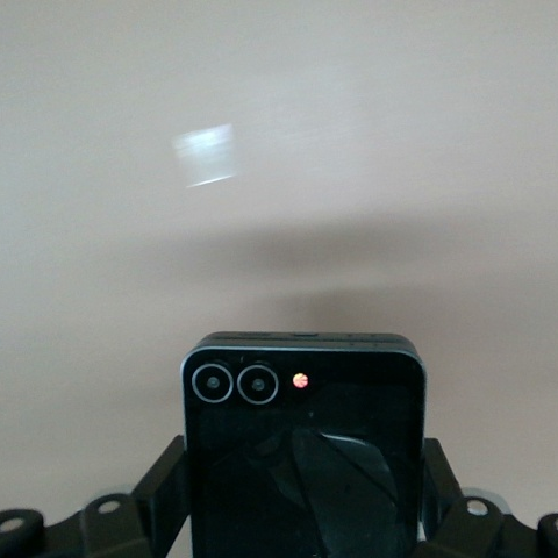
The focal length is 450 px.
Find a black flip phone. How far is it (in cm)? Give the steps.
Pixel: (306, 421)
Edges: (186, 445), (422, 445)
Apparent size = 422 - 186 = 236 px
True size ≈ 7.1 cm
Depth = focal length · true size / apparent size = 450 · 7.1 / 236 = 13.5 cm
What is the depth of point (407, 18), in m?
0.252
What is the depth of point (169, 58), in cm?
25.2
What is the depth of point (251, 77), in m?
0.256
